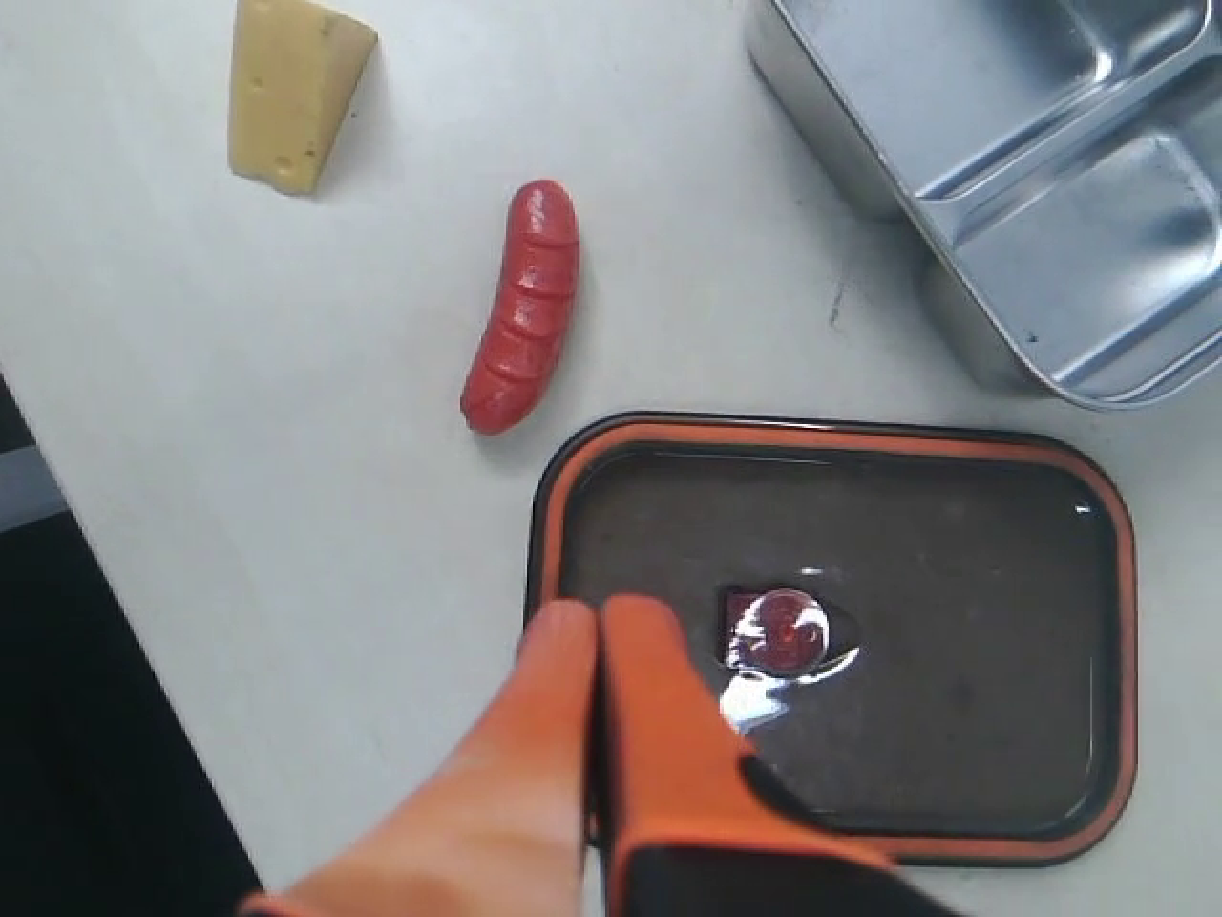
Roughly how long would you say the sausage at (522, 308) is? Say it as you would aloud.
nine centimetres
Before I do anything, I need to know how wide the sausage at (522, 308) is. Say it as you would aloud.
three centimetres
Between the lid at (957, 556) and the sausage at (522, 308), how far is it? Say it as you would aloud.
nineteen centimetres
